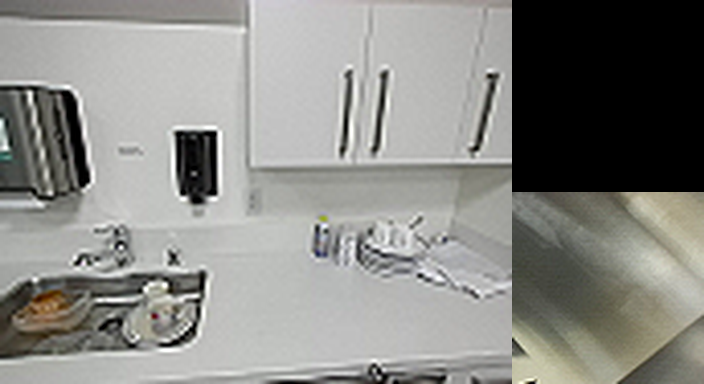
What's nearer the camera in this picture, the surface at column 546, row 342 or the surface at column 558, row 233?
The surface at column 558, row 233

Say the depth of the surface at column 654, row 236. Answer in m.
0.230m

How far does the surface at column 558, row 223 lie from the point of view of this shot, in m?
0.180m

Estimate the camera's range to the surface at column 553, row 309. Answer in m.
0.240m

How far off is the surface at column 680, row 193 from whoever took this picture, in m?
0.216m

